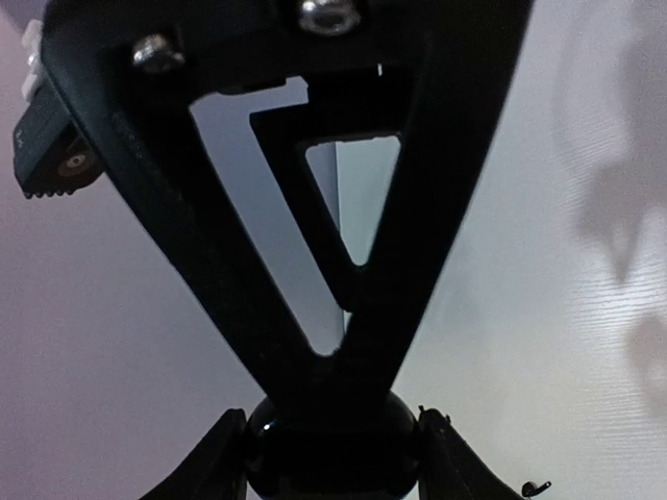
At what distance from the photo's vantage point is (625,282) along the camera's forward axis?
233mm

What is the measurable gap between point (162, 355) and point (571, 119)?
0.547 m

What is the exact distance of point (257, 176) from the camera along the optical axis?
1.829 feet

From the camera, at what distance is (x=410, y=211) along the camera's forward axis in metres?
0.047

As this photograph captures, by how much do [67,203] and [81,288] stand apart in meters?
0.115

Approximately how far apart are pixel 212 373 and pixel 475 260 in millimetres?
363

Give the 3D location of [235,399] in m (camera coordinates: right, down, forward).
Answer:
(-0.131, 0.212, 0.445)

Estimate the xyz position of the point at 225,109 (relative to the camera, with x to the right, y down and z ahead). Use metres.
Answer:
(-0.177, -0.229, 0.553)

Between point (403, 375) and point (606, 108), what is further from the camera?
point (403, 375)

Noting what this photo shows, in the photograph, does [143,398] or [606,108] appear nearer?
[606,108]

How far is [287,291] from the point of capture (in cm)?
53.7

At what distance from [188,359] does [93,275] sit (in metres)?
0.167

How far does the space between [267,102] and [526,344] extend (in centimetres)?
55.7

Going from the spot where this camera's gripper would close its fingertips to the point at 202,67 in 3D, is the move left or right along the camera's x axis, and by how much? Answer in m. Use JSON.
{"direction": "left", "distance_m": 0.017}

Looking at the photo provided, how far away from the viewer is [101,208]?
0.406 metres

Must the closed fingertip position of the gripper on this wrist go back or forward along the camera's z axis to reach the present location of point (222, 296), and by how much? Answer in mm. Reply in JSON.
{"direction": "back", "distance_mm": 41}

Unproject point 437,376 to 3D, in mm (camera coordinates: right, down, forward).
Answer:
(130, 160, 398)

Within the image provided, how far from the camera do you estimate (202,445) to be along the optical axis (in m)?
0.071

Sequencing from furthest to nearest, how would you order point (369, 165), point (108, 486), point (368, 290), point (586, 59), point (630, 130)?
point (369, 165) > point (108, 486) > point (586, 59) > point (630, 130) > point (368, 290)

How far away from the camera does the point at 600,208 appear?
0.259 metres

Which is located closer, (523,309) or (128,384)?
(523,309)

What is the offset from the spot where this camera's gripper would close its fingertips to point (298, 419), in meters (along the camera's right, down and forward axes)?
(-0.008, -0.012, -0.016)

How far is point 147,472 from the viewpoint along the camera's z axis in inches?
13.79

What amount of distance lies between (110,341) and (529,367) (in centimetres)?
47.9

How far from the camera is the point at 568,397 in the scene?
0.854 ft

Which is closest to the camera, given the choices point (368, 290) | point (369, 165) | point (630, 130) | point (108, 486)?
point (368, 290)

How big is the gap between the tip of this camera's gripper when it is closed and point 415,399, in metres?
0.376
